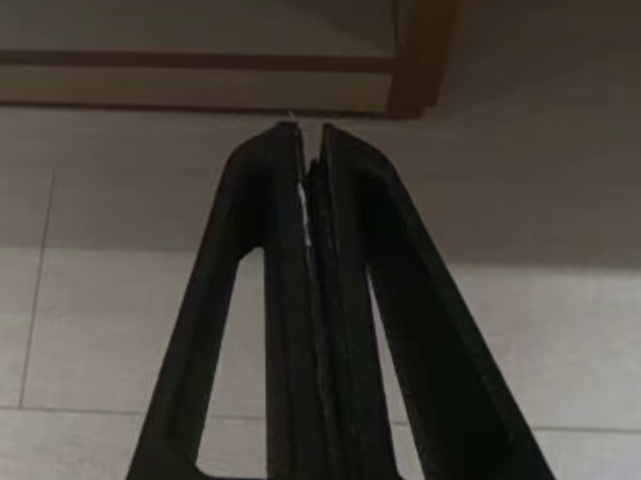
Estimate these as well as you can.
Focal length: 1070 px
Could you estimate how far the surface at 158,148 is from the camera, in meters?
0.828 m or so.
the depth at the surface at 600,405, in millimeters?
Close to 756 mm.
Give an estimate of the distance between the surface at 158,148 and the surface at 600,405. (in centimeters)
I get 37.5 cm.
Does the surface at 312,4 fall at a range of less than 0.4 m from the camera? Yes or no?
No
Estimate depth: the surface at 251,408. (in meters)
The camera is 0.689 m from the surface at 251,408.
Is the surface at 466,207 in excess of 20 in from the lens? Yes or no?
Yes
